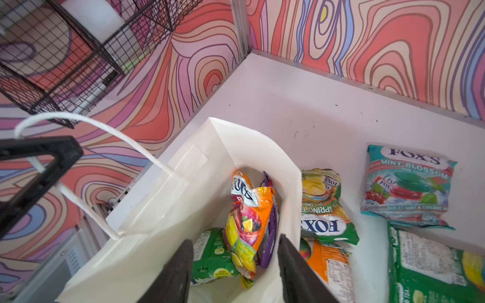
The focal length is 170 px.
Prompt: If the fruit-print packet at (408, 184) were shoved to the left across the picture, would it head toward the edge or the middle?
Response: the middle

Prompt: Which direction in the picture, right or left, would the fruit-print packet at (408, 184) travel if it were pushed directly away from the gripper?
Response: right

